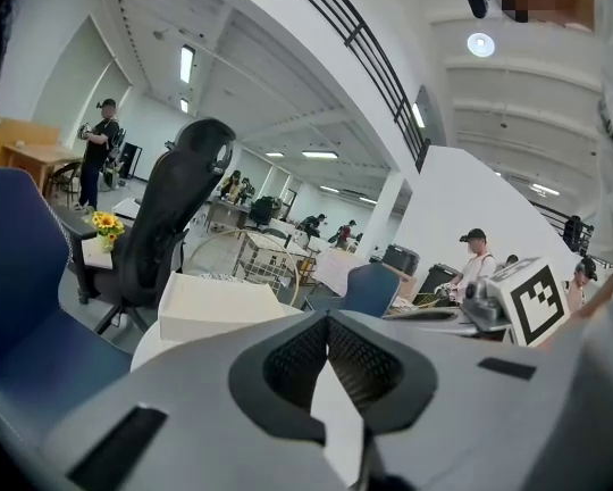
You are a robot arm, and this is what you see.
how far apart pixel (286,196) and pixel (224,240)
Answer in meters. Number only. 2.854
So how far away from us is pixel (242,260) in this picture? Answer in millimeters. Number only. 1901
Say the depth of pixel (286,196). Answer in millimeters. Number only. 5582
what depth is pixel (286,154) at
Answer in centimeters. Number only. 473.9
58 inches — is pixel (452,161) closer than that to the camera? No
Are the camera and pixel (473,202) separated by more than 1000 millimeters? Yes
